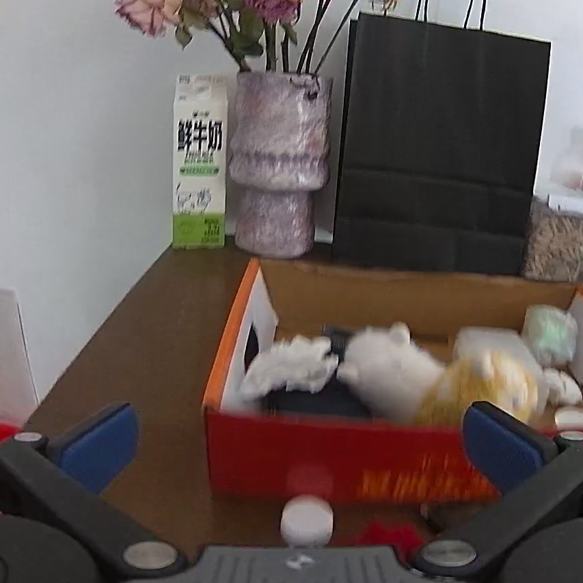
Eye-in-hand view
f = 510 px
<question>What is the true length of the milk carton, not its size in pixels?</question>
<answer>Around 0.236 m</answer>
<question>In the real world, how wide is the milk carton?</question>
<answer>Around 0.071 m</answer>
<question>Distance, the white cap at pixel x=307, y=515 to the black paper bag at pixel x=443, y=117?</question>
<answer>Around 0.511 m</answer>
